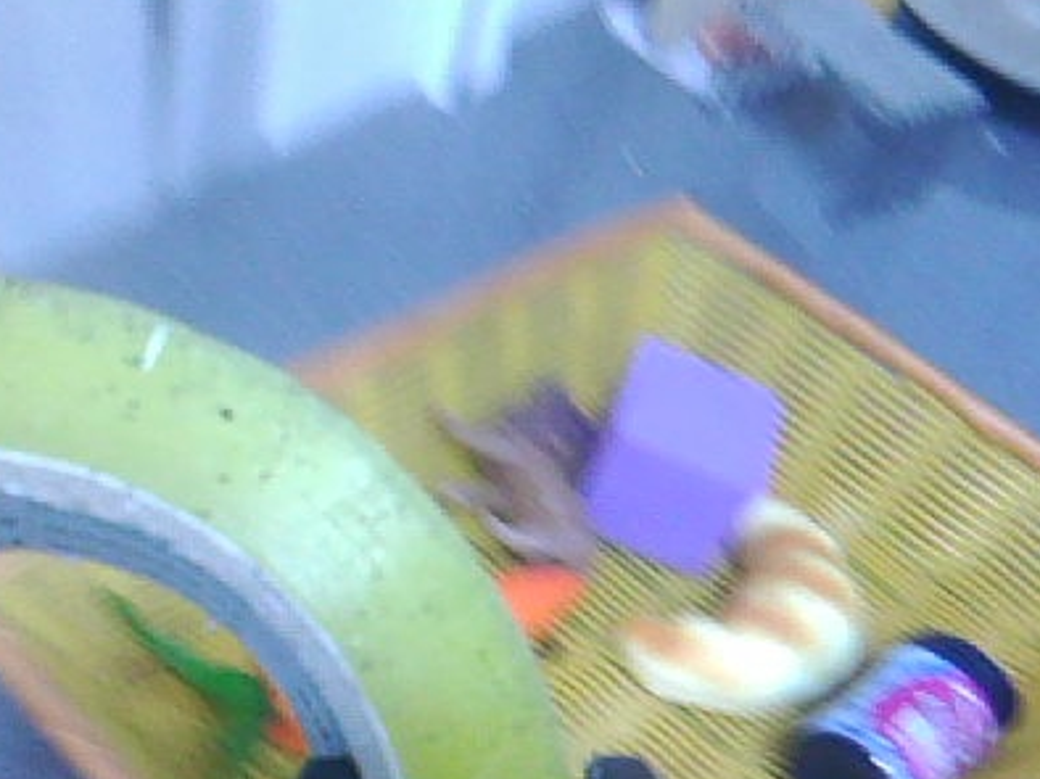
Measure the width of the purple block from the image. (in mm)
Approx. 66 mm.
Next, the distance between the purple block at column 690, row 439 and the yellow basket at column 972, row 532. (in mm)
Approx. 131 mm.
